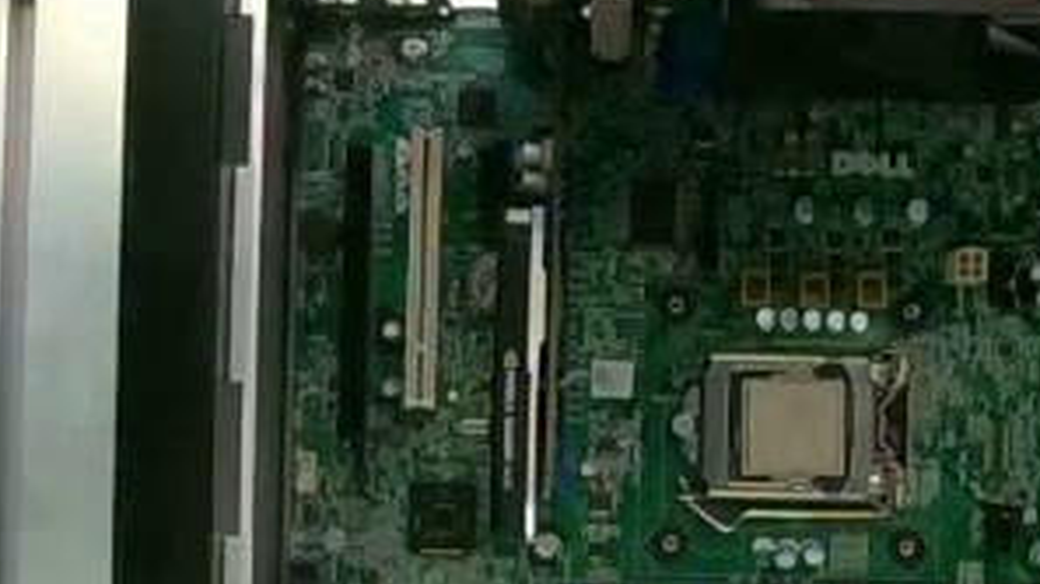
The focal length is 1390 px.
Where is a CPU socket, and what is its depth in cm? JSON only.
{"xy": [803, 435], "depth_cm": 43.1}
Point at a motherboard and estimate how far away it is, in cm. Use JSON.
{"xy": [653, 326], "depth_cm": 43.6}
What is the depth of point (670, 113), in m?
0.437
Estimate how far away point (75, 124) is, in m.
0.451
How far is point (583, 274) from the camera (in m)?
0.436
